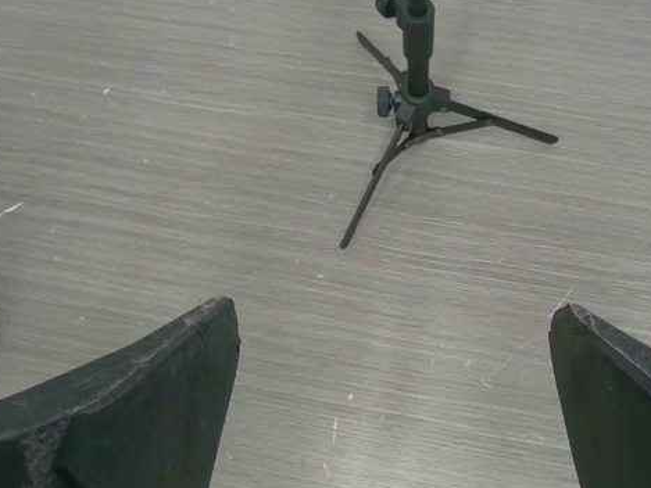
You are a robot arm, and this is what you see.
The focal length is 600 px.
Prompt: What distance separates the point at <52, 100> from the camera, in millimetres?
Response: ~535mm

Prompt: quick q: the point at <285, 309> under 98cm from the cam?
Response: Yep

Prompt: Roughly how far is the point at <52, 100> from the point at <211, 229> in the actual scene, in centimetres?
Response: ~18.7cm

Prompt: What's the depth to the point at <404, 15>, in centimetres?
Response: ~33.4cm

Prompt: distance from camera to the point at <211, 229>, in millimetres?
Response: ~480mm

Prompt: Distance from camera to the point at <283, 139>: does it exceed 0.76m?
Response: Nope

